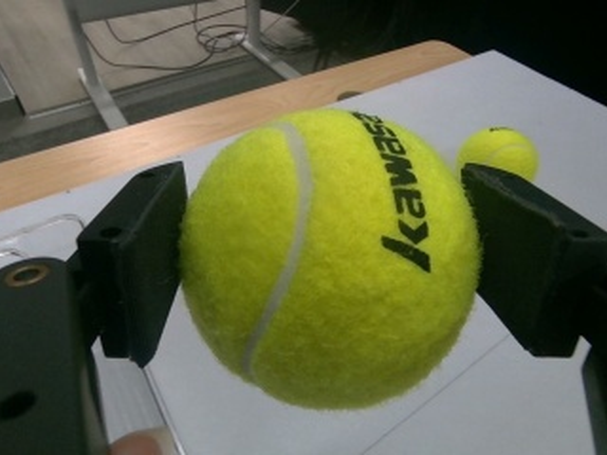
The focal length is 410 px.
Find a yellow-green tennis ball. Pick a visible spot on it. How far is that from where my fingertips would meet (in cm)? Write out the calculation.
Where the fingertips would meet: at (313, 209), depth ≈ 10.8 cm
Yellow-green tennis ball: at (331, 247), depth ≈ 6.0 cm
Forward = object depth − fingertip depth = 6.0 − 10.8 = -4.8 cm
Right of the fingertips ≈ 0.0 cm
Down from the fingertips ≈ 0.8 cm
Total distance = √(forward² + right² + down²) = √((-4.8)² + 0.0² + 0.8²) = 4.9 cm
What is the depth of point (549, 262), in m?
0.074
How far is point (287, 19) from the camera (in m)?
2.289
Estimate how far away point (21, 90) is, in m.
1.667
